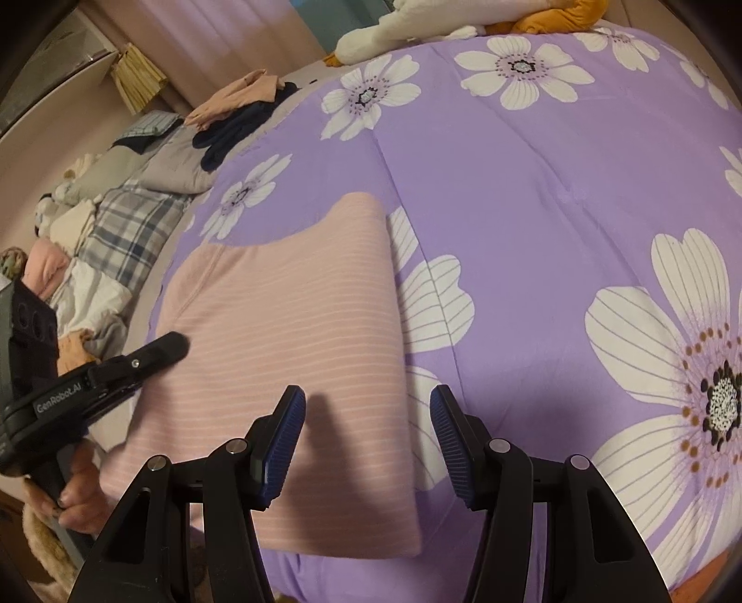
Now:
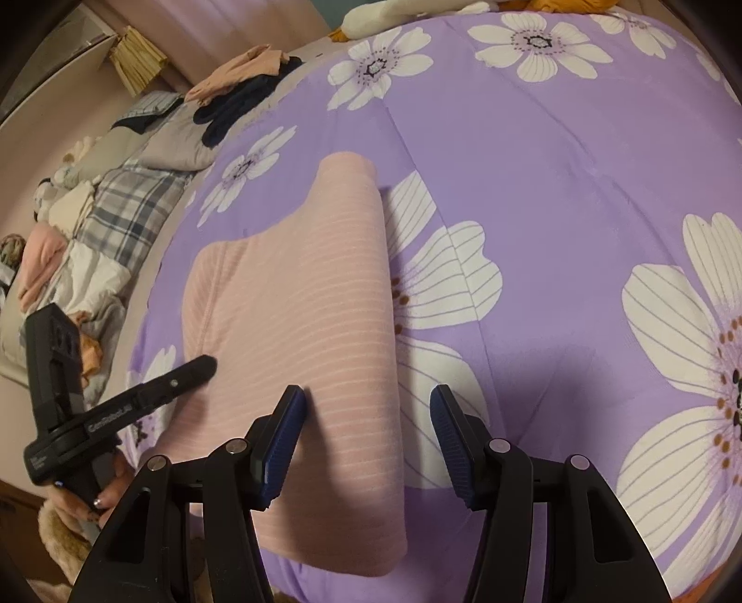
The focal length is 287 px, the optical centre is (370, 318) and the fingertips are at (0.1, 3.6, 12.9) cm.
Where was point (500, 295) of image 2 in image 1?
[472, 322]
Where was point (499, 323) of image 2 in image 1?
[471, 347]
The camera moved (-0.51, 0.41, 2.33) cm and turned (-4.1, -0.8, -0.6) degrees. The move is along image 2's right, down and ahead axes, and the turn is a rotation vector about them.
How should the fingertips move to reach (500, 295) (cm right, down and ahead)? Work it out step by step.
In image 1: (472, 322)
Lens distortion: too large to triangulate
Depth ≈ 14.1 cm
Right of the camera ≈ 6.9 cm
Down from the camera ≈ -1.3 cm
From the fingertips = (right, down, depth) - fingertips = (6.9, -1.3, 14.1) - (0.1, 3.6, 12.9) = (6.8, -4.9, 1.2) cm
Would the fingertips close on that exact spot? no
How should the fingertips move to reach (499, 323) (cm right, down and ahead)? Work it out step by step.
In image 1: (471, 347)
Lens distortion: too large to triangulate
Depth ≈ 13.5 cm
Right of the camera ≈ 6.6 cm
Down from the camera ≈ 0.2 cm
From the fingertips = (right, down, depth) - fingertips = (6.6, 0.2, 13.5) - (0.1, 3.6, 12.9) = (6.5, -3.4, 0.6) cm
Would the fingertips close on that exact spot? no
